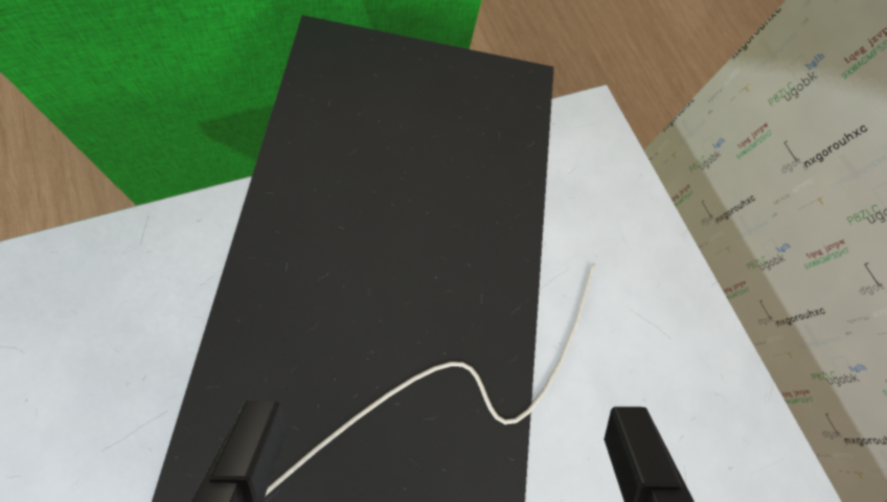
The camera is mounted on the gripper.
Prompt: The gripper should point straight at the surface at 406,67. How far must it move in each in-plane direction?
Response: Left by 41 millimetres, up by 9 millimetres

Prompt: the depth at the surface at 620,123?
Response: 499 millimetres

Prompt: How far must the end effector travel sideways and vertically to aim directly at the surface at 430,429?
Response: Left by 12 millimetres, down by 206 millimetres

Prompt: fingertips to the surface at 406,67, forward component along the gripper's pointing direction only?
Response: 425 millimetres

